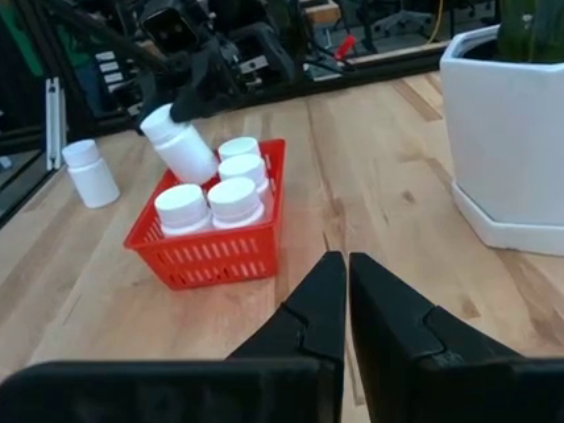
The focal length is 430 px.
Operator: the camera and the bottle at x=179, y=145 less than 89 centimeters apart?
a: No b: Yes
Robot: b
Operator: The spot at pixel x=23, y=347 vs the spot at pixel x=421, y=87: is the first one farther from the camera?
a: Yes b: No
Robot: b
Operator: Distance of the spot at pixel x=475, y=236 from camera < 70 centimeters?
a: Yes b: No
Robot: a
